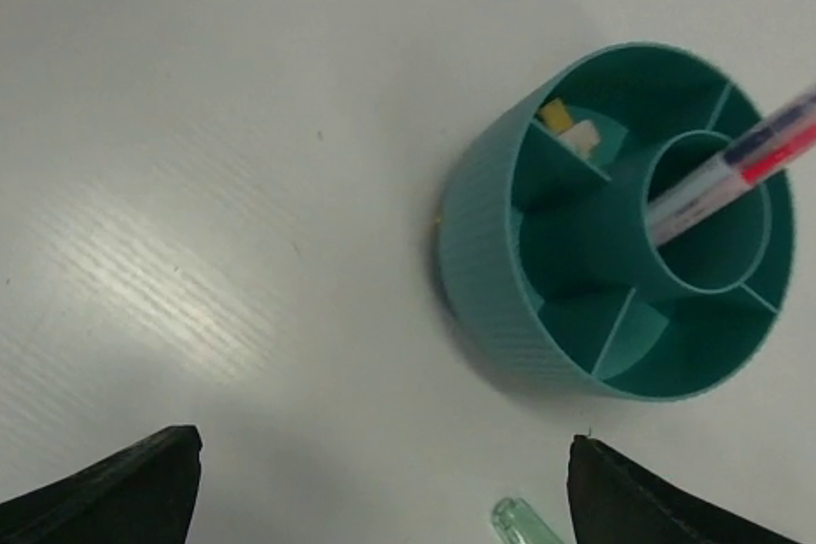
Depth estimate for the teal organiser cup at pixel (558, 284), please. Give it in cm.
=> Approx. 32.1 centimetres.
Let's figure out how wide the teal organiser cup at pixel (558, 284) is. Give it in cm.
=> Approx. 16.1 centimetres.
